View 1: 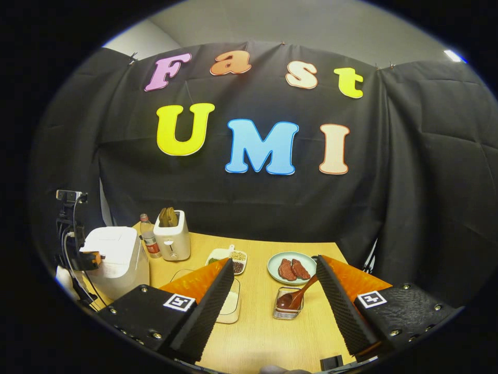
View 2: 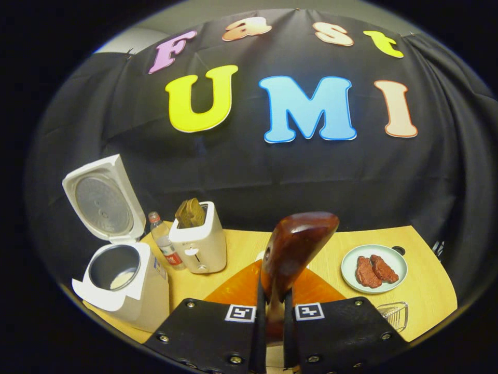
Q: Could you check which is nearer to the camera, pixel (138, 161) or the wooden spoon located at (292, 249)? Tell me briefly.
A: Should be the wooden spoon located at (292, 249).
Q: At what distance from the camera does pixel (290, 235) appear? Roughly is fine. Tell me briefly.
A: The depth is 0.07 meters.
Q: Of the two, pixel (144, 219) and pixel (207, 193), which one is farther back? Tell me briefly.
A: Pixel (207, 193) lies farther out.
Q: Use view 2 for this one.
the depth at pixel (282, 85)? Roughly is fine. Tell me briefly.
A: 0.51 meters or so.
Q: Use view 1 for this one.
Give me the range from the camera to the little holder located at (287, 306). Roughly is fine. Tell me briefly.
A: It's roughly 0.33 meters from the lens.
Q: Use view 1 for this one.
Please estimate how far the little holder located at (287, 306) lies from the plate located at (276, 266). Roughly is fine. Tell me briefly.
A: roughly 0.26 meters
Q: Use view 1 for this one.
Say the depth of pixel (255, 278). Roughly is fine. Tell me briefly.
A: Maybe 0.53 meters.
